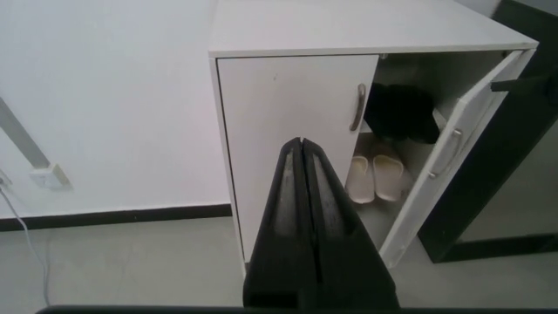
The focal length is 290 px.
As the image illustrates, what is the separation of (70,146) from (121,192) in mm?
249

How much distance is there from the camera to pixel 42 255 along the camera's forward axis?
3.618 feet

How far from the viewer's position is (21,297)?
1008mm

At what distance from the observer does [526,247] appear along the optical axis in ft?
3.783

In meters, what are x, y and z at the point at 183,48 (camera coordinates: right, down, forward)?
(-0.248, -0.296, 0.744)

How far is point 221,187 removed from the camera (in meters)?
1.129

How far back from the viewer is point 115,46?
727 millimetres

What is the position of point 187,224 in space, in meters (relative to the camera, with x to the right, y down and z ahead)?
(-0.382, 0.268, 1.206)

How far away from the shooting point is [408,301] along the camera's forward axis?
1009 mm

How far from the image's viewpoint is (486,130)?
2.680ft

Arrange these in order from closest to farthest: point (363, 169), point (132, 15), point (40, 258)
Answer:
point (132, 15) → point (363, 169) → point (40, 258)

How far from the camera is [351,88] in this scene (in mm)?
525

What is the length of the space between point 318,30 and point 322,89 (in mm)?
107

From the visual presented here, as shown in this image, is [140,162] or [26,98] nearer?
[26,98]

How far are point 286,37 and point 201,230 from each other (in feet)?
3.050

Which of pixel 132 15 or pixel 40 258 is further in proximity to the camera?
pixel 40 258

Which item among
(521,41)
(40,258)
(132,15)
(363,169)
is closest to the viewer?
(521,41)

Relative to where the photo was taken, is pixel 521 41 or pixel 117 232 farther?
pixel 117 232

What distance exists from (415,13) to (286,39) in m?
0.333

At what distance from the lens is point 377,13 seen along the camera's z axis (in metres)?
0.590

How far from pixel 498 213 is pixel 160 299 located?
1188mm

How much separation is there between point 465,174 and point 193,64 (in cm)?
89.7

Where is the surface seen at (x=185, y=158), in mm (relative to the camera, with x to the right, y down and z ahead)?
(-327, -11, 1003)
